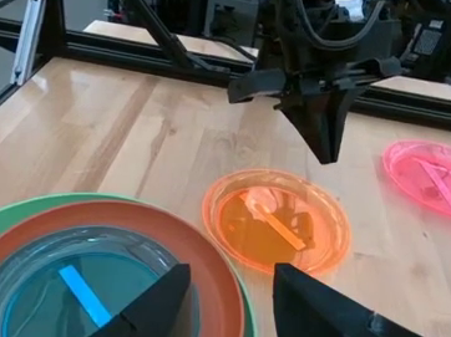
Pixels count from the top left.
Would you say the red-orange plate at [137, 218] is less than 10 cm from the gripper's fingertips?
A: No
B: Yes
=> A: No
From the jaws, how far left or right is the small orange plate at [277, 221]?
A: right: 8.1 cm
B: left: 8.1 cm
=> A: right: 8.1 cm
From the fingertips, how far forward (along the gripper axis) is the small orange plate at [277, 221]?
A: 30.8 cm
B: 103.7 cm
C: 56.5 cm
=> A: 30.8 cm
